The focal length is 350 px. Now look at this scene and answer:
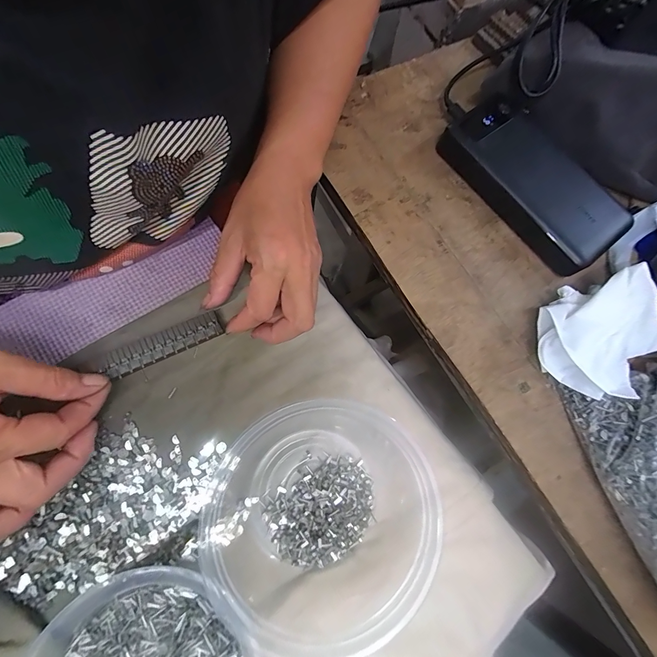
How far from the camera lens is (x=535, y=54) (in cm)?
28.5

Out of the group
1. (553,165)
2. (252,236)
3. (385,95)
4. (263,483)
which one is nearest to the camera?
(252,236)

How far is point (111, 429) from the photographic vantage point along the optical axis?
240mm

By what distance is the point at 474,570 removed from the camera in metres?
0.256

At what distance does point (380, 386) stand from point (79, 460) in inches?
8.09

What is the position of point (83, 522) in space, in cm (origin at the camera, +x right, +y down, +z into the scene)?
(-15.3, 12.1, 21.9)

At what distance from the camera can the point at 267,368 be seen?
0.267 m

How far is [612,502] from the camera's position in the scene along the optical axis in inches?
9.08

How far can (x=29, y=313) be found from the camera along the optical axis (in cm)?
25.7

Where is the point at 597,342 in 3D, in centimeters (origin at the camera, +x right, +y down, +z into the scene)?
(17.7, 0.9, 23.2)

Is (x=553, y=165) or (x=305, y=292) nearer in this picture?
(x=305, y=292)

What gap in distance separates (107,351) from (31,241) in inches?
3.28

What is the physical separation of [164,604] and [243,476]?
3.08 inches

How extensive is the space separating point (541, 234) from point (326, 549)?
282mm

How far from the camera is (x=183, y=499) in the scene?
0.771ft

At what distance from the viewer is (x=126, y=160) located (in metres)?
0.183

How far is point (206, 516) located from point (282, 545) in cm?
5.5

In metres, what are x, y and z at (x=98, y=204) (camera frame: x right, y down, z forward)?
(-0.140, -0.076, 0.209)

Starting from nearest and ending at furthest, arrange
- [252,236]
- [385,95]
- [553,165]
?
[252,236] < [553,165] < [385,95]

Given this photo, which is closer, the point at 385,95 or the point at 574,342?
the point at 574,342

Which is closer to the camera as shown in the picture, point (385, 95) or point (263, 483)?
point (263, 483)

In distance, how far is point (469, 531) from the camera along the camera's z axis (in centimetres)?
25.7

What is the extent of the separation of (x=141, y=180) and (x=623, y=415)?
335mm
